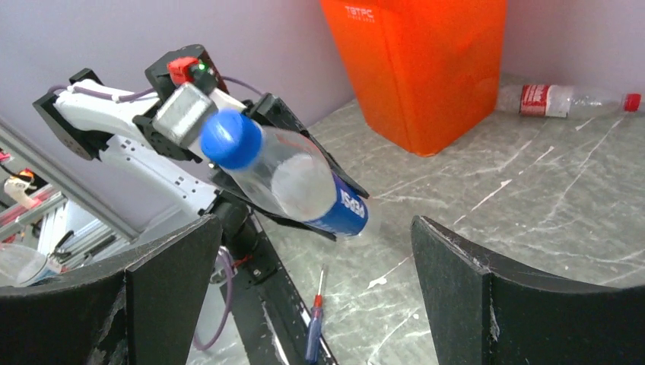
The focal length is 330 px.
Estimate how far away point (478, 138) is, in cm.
69.3
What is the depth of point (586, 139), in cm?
60.5
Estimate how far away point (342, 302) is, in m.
0.55
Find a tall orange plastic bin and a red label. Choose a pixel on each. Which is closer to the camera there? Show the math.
Tall orange plastic bin: pixel (420, 47), depth ≈ 53.0 cm
Red label: pixel (534, 91), depth ≈ 66.2 cm
Compare the depths: 53.0 < 66.2
Answer: tall orange plastic bin
